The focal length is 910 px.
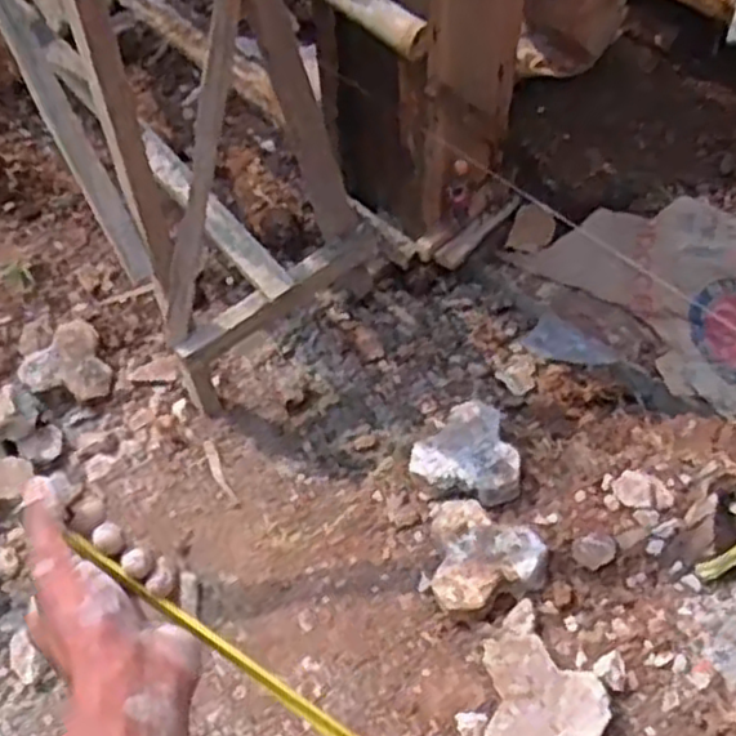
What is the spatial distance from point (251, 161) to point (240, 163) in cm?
3.1

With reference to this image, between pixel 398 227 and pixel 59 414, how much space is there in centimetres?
87.2

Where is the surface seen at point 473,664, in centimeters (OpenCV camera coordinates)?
(16.3, 45.7, 141.5)

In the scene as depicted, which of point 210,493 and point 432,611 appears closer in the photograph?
point 432,611

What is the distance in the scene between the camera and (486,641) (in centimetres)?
142.3

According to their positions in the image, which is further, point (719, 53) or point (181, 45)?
point (181, 45)

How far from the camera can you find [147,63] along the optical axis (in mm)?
2528

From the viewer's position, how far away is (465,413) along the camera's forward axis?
1.64 metres

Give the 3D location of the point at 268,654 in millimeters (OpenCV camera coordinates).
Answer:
(-163, 471, 1521)

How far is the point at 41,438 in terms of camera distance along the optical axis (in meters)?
2.00

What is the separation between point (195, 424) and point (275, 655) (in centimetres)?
60.0

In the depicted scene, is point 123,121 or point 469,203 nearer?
point 123,121

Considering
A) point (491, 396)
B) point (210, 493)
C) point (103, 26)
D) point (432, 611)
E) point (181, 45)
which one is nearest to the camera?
point (103, 26)

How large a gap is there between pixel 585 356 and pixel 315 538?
76.7 cm

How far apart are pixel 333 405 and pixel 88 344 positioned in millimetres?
577

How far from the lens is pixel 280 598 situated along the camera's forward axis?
5.177 ft

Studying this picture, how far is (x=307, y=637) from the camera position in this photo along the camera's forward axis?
1509mm

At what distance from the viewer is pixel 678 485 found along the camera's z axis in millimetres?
1505

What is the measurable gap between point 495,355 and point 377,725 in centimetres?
91.9

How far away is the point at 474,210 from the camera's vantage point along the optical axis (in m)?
2.06

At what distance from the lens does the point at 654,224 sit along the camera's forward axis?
1922mm

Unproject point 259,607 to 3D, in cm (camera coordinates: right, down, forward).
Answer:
(-18.4, 40.9, 157.6)

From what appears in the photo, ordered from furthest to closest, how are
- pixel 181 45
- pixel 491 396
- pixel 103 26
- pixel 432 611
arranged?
pixel 181 45 > pixel 491 396 > pixel 432 611 > pixel 103 26
